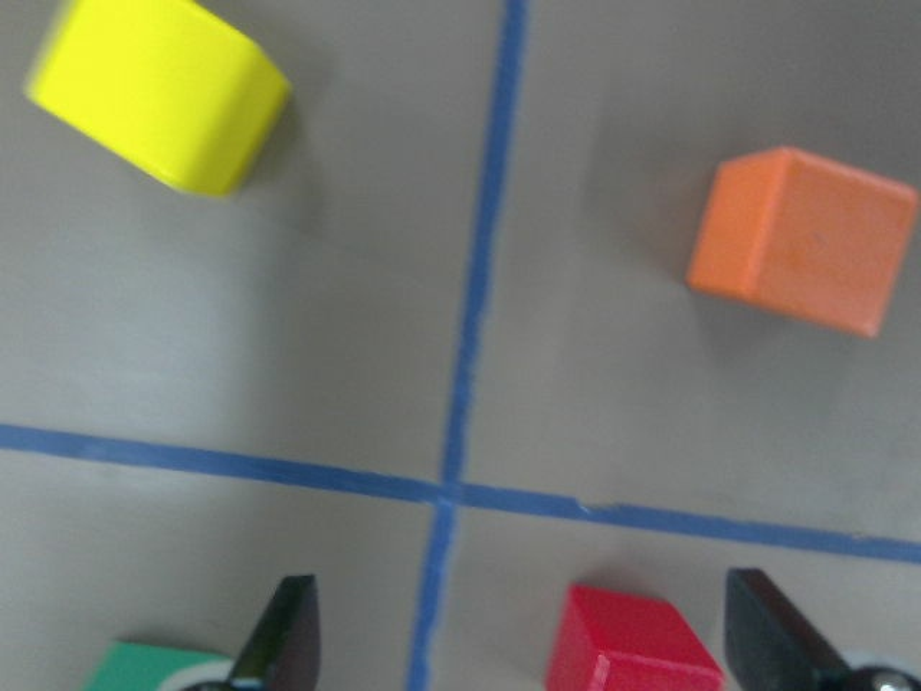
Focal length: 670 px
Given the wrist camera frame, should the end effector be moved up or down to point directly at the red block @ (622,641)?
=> down
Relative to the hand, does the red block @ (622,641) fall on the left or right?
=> right
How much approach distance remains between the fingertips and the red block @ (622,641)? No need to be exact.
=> 8cm
